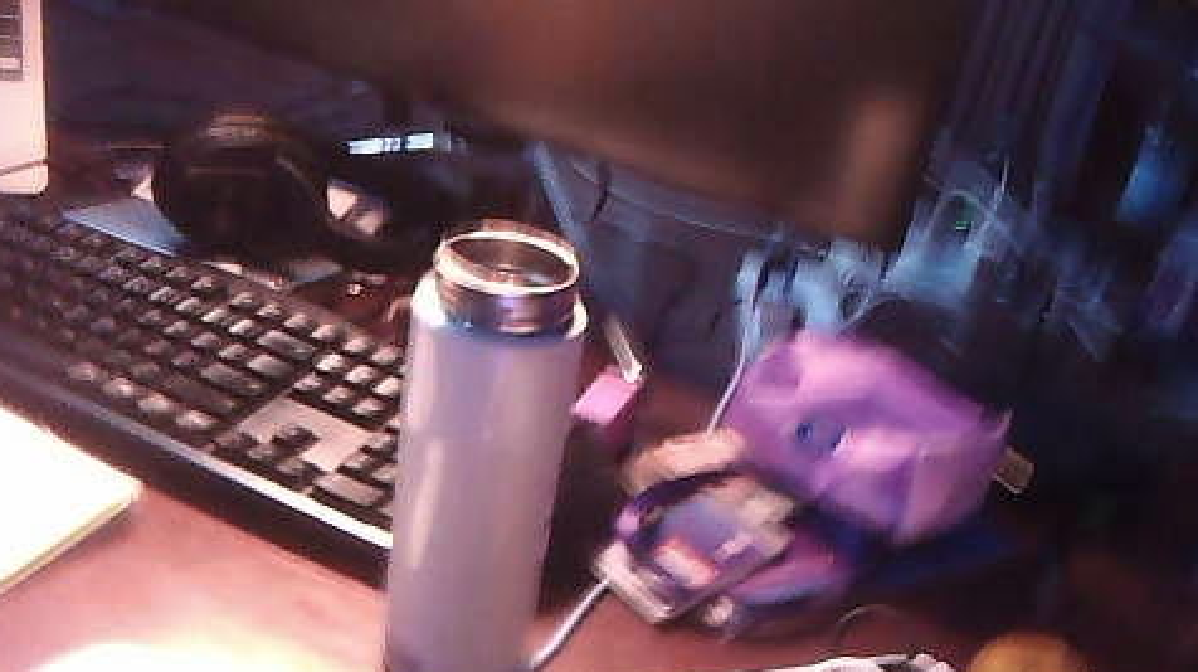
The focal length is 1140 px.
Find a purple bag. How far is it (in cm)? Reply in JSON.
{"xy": [846, 424], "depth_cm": 64.5}
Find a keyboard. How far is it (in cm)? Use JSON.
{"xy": [215, 378], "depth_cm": 63.0}
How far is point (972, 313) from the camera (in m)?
1.00
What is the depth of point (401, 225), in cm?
84.3
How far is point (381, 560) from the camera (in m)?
0.55
